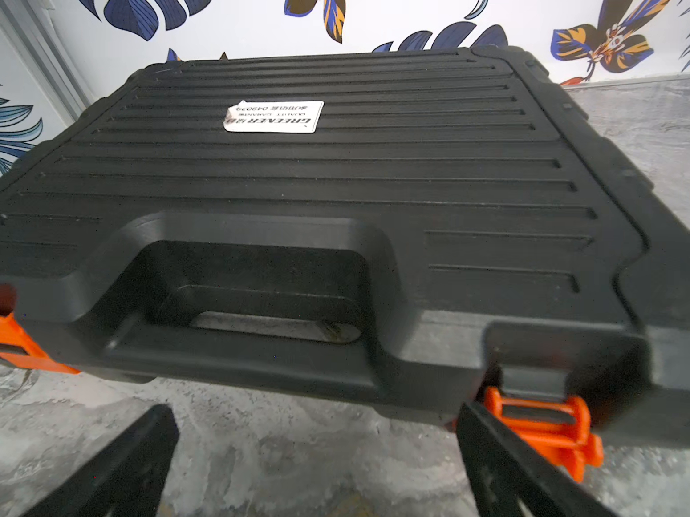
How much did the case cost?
The photo doesn't show what the case cost, so I can't tell.
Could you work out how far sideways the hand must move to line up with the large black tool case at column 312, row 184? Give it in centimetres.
0.2cm to the left
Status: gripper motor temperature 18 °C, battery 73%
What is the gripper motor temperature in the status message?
18 °C
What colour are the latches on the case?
Orange
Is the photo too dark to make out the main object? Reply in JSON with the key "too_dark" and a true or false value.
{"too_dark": false}
